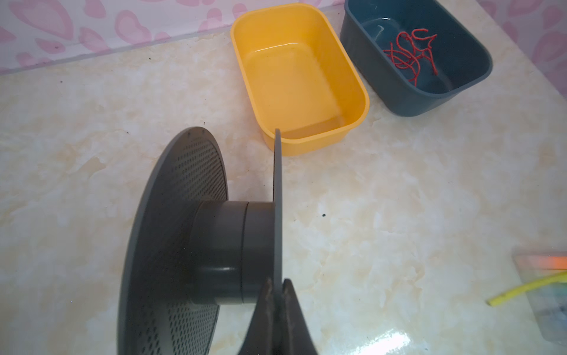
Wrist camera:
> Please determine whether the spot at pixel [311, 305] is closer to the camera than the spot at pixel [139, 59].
yes
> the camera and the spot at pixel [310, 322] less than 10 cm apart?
no
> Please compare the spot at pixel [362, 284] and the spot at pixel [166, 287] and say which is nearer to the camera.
the spot at pixel [166, 287]
